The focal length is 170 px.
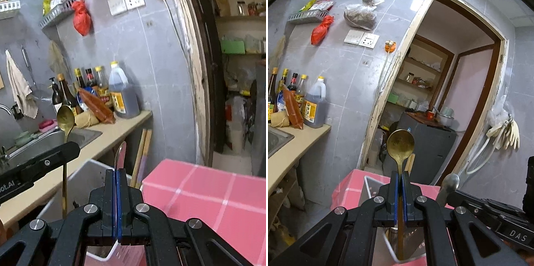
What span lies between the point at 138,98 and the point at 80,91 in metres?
0.28

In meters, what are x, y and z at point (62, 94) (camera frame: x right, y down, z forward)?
(-0.361, -0.202, 0.818)

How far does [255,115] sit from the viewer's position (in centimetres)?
124.2

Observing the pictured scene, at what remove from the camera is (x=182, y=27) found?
20.45 inches

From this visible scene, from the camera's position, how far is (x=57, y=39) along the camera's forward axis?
866 mm

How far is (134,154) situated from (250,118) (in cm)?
119.4

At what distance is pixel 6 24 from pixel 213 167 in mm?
1833

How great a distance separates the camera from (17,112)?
73.5 centimetres

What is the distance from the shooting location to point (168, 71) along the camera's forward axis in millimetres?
639

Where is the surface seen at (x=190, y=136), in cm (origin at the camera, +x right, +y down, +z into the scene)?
(25.5, 1.6, 72.6)

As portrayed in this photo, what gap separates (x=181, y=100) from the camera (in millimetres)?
671

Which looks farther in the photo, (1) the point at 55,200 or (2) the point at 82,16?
(2) the point at 82,16

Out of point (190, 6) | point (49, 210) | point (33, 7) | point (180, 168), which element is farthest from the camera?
point (33, 7)

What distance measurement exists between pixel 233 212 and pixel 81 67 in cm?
95.6

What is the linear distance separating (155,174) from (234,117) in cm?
127.8

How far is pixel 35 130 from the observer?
0.85 metres

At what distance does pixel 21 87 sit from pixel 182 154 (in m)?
0.84

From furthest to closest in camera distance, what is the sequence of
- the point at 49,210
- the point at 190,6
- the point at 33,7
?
the point at 33,7, the point at 190,6, the point at 49,210

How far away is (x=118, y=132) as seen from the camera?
65.7cm

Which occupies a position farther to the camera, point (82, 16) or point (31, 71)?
point (31, 71)

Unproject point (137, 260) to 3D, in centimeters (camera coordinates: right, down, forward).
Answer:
(1.5, 20.0, 21.4)

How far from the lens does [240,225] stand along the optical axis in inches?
8.60

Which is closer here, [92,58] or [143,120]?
[143,120]
